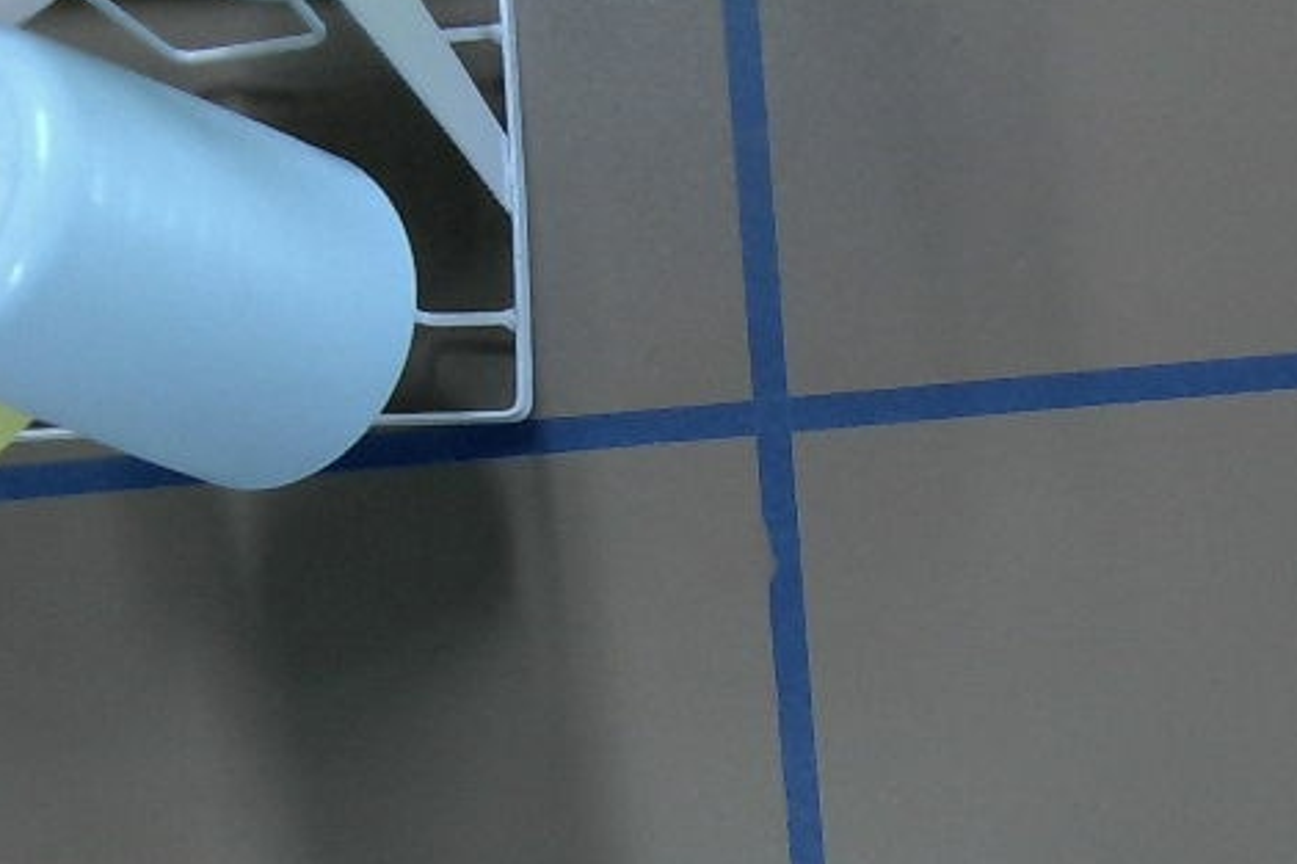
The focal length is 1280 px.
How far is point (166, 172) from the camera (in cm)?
21.0
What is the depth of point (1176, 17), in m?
0.351
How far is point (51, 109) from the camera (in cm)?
19.6
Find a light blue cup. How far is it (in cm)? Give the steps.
Pixel: (139, 260)
Edge pixels: (54, 423), (181, 91)
Size in the image = √((181 − 54)² + (423 − 91)²) = 355 px
Real size ≈ 6.3 cm
Depth = focal length × real size / size in the image = 1280 × 6.3 / 355 = 22.7 cm
